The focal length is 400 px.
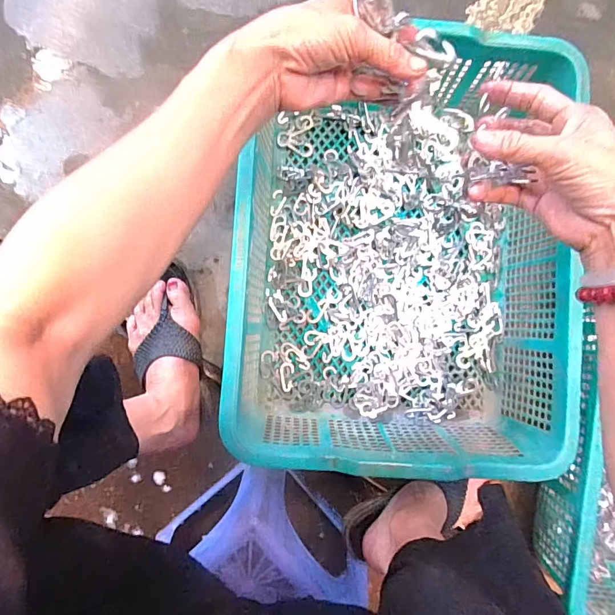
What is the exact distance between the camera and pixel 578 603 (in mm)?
423

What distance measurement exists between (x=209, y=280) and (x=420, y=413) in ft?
1.096

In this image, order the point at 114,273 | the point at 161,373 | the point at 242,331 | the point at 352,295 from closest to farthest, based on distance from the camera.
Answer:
the point at 114,273 → the point at 242,331 → the point at 161,373 → the point at 352,295

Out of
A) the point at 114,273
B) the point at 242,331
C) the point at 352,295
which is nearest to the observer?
the point at 114,273

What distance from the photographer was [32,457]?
14.8cm

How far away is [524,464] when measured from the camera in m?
0.422

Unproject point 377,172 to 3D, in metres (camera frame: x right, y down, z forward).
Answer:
(0.094, -0.179, 0.530)

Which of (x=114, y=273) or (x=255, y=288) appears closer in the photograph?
(x=114, y=273)

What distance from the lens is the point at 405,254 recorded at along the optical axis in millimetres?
528

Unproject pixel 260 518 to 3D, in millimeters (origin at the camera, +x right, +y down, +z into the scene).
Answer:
(-56, 253, 476)

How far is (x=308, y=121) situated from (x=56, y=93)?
35.0 cm

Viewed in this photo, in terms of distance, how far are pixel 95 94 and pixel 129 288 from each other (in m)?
0.454

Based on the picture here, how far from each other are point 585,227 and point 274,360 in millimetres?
373

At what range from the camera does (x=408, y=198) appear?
0.534 m

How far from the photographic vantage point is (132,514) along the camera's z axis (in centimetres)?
66.9

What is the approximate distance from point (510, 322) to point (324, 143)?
1.136ft

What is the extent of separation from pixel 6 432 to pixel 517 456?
1.543 ft

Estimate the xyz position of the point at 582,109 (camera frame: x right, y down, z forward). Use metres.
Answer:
(0.181, -0.130, 0.262)

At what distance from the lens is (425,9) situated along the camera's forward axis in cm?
59.7

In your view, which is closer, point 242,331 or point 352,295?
point 242,331

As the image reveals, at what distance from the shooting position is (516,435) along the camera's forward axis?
19.03 inches

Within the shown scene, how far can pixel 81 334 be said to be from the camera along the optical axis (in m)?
0.221

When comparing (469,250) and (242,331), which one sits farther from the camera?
(469,250)
